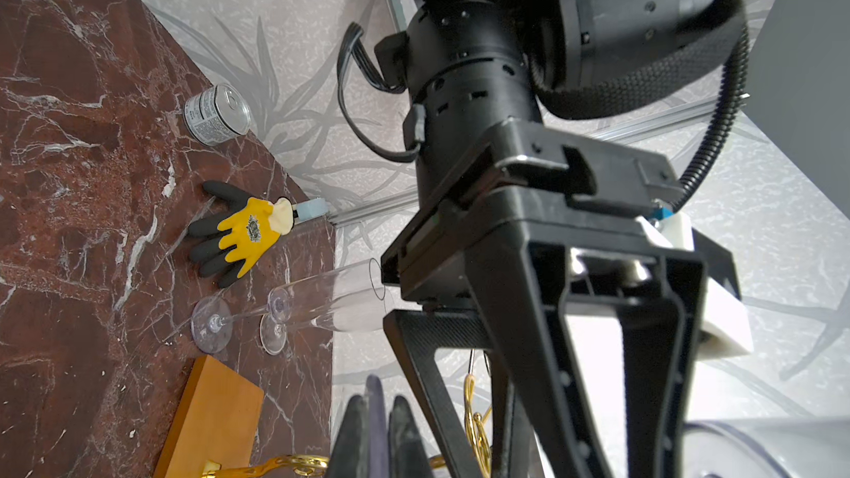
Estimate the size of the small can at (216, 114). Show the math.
Real size ≈ 9.5 cm
Edge pixels: (187, 126), (246, 103)
Size in the image = √((246 − 187)² + (126 − 103)²) = 63 px
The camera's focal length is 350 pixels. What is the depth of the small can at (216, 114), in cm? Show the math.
Depth = focal length × real size / size in the image = 350 × 9.5 / 63 = 52.8 cm
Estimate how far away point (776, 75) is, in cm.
62.9
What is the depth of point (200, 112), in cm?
50.4
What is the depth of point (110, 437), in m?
0.326
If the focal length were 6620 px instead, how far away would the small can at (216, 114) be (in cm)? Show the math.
Depth = focal length × real size / size in the image = 6620 × 9.5 / 63 = 998.3 cm
